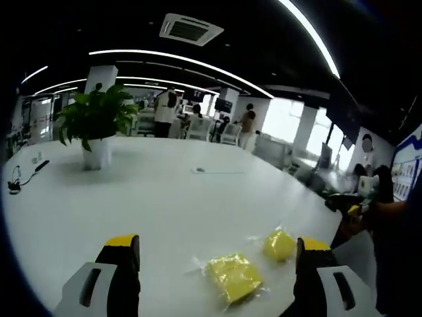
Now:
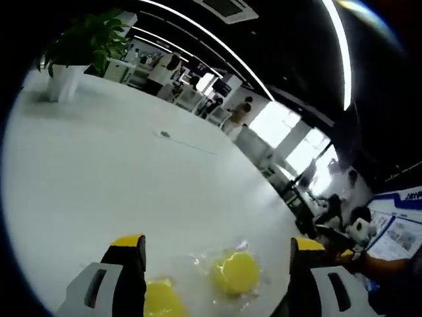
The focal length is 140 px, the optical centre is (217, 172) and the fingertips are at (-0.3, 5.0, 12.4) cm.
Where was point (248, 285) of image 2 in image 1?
[289, 252]
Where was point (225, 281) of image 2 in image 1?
[274, 252]
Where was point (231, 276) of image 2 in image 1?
[277, 248]
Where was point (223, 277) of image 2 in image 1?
[273, 250]
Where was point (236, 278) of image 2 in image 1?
[280, 247]
